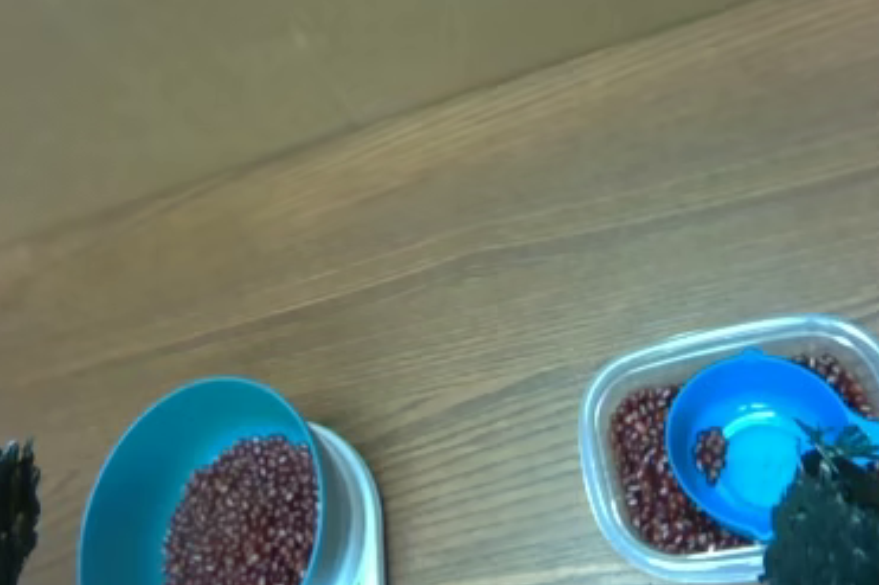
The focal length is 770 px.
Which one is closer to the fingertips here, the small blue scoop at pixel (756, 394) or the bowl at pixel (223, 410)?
The small blue scoop
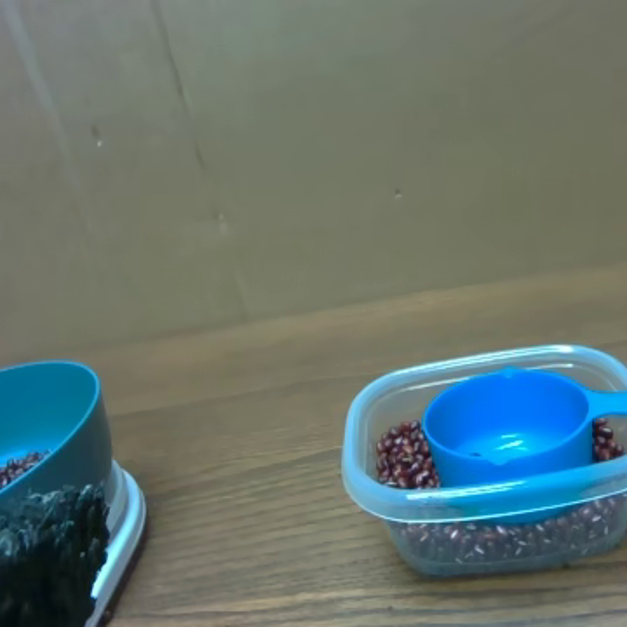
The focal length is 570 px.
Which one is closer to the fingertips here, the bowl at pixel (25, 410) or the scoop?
The scoop
